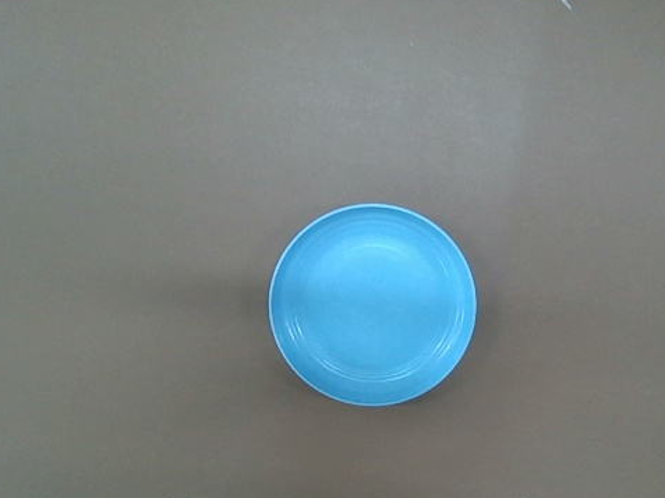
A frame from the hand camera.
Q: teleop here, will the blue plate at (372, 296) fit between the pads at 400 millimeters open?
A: Yes.
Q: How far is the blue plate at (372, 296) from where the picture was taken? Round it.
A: 53 centimeters.
